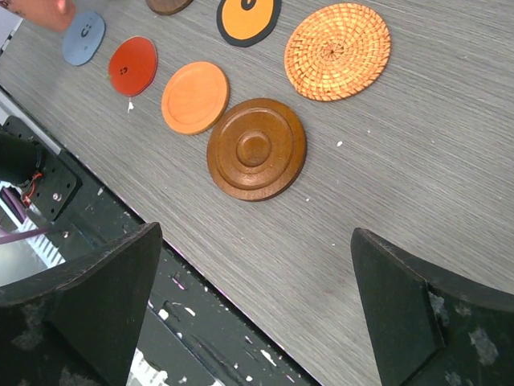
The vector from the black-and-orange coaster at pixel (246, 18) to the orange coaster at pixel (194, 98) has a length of 4.4 in.
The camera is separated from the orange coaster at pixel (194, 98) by 16.0 in.
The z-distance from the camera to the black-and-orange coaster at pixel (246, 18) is 15.8 in.
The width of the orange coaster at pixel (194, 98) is 3.5 in.
